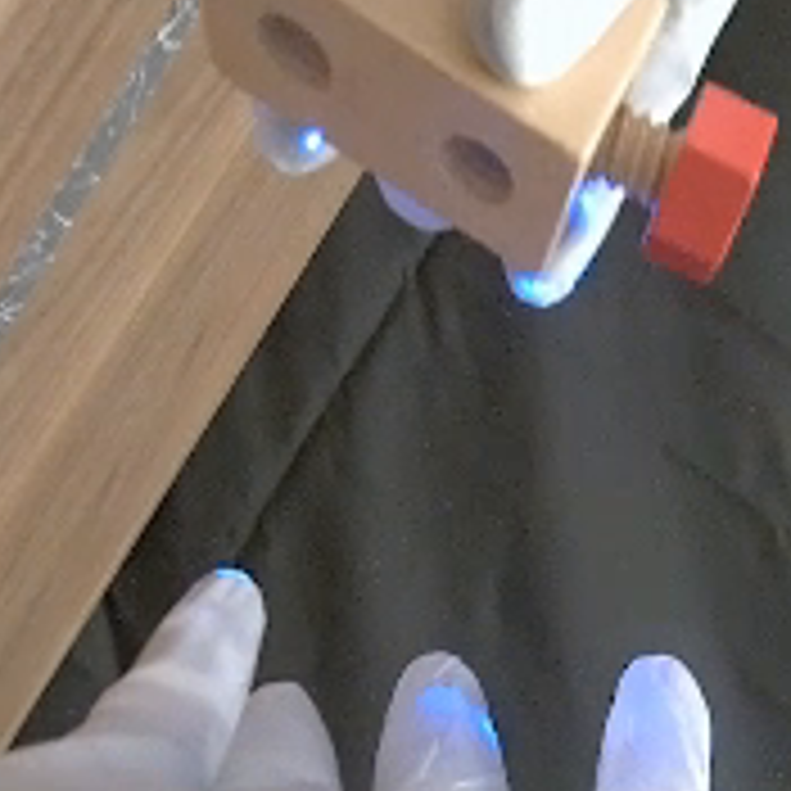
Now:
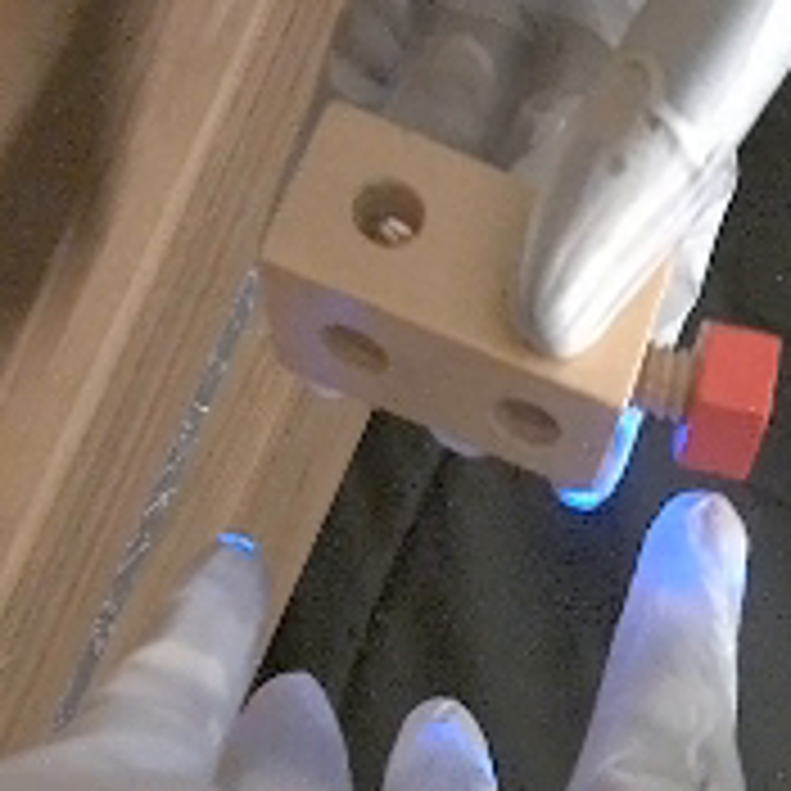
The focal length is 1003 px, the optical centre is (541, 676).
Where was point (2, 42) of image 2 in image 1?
out of view
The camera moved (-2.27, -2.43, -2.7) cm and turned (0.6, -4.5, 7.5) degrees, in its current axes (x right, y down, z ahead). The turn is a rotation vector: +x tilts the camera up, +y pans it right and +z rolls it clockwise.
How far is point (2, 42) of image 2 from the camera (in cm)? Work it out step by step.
In image 1: out of view, so can't triangulate
Depth by eye ≈ 20.8 cm
